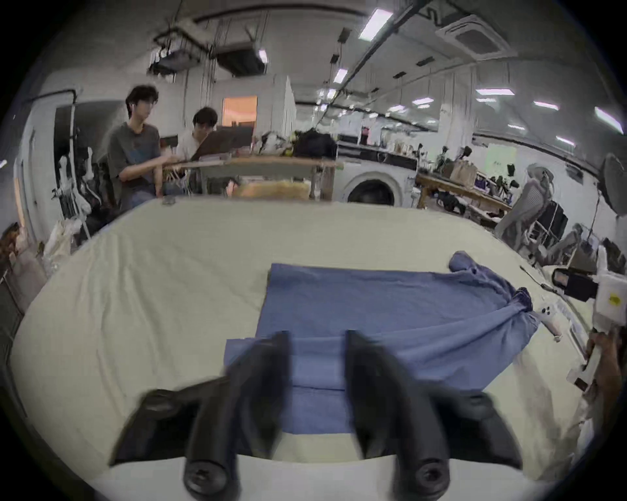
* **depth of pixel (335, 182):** 111.8 centimeters
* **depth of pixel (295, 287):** 32.8 centimeters
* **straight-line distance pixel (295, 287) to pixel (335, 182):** 95.1 centimeters
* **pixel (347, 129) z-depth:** 642.3 centimeters
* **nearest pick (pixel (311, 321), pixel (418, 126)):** Pixel (311, 321)
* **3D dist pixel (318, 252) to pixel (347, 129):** 785.3 centimeters
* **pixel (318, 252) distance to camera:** 44.0 centimeters
